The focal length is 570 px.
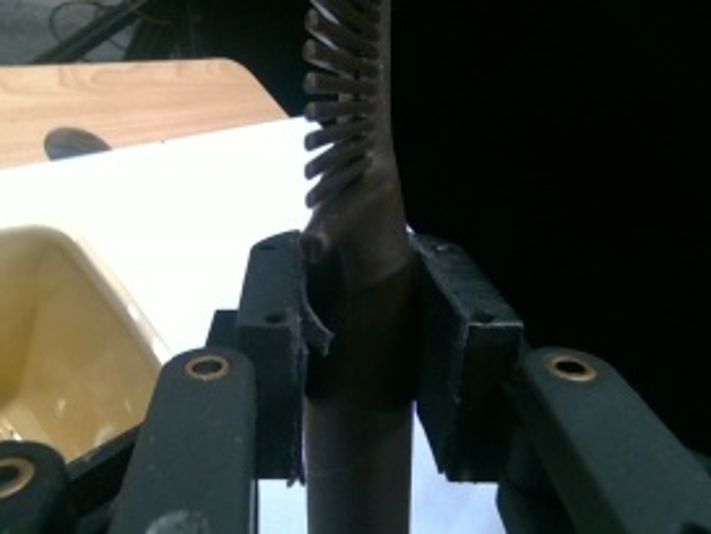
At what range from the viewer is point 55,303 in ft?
0.595

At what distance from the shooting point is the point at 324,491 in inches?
3.92

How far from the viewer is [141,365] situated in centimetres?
16.8

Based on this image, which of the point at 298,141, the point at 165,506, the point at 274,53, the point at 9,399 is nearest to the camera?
the point at 165,506

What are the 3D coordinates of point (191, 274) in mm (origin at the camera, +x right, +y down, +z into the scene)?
(-101, 5, 340)

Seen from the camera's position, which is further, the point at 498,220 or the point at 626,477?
the point at 498,220

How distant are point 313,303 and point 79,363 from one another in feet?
0.432

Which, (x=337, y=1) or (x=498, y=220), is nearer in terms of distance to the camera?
(x=337, y=1)

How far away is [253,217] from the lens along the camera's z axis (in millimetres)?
412

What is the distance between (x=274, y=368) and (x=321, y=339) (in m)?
0.015

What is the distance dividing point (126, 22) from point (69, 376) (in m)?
1.423

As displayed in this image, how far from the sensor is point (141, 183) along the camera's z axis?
1.183ft

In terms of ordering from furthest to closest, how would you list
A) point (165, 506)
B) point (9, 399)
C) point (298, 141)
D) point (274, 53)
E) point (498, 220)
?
point (274, 53)
point (498, 220)
point (298, 141)
point (9, 399)
point (165, 506)

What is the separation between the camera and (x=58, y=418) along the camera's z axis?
20.9 centimetres

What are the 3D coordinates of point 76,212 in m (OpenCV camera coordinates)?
(-0.162, -0.032, 0.314)

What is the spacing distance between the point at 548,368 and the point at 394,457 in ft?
0.116

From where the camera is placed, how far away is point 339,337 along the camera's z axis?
0.303ft

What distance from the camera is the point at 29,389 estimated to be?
0.215 metres

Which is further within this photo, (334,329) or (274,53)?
(274,53)

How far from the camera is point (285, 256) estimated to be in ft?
0.321

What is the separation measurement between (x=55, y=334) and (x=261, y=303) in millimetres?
141

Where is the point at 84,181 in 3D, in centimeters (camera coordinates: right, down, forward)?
(-16.6, -5.3, 33.2)

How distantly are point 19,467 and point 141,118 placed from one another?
421 millimetres
